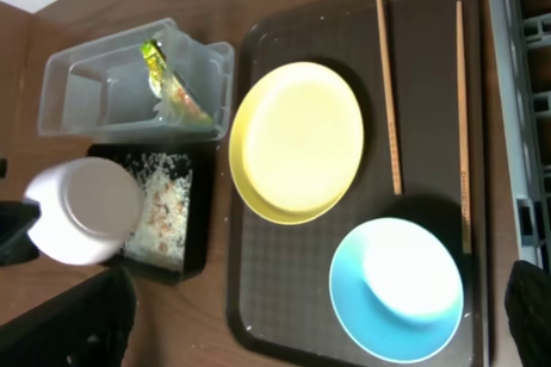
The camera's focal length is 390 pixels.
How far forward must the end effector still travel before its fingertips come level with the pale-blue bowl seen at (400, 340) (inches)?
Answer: 6.8
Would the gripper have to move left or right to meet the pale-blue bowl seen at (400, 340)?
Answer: right
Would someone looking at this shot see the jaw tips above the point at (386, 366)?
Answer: yes
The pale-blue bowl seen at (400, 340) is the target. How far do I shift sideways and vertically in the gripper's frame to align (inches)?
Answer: right 3.0, down 8.7
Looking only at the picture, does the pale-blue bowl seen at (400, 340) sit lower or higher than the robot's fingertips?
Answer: lower
